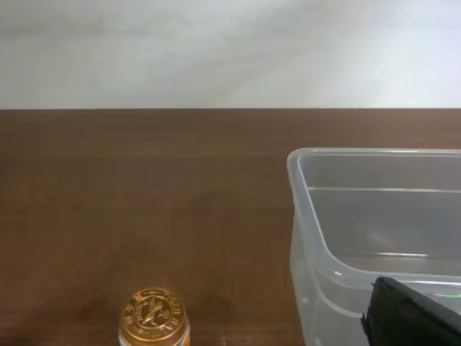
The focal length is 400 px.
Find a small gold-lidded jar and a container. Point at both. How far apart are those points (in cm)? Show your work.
Small gold-lidded jar: at (154, 321), depth ≈ 23.8 cm
Container: at (441, 219), depth ≈ 31.5 cm
Offset in the image plane ≈ 22.7 cm
Depth offset = 31.5 - 23.8 = 7.7 cm
Straight-line distance = √(offset in the image plane² + depth offset²) = √(22.7² + 7.7²) = 24.0 cm
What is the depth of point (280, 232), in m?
0.38
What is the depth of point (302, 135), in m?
0.55
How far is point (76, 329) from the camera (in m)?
0.29
